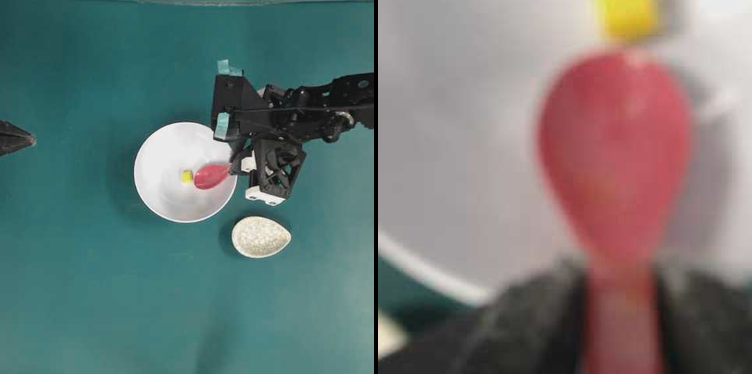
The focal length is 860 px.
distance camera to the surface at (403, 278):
0.258 m.
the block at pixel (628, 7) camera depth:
0.219 m.
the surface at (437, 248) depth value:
0.194 m.
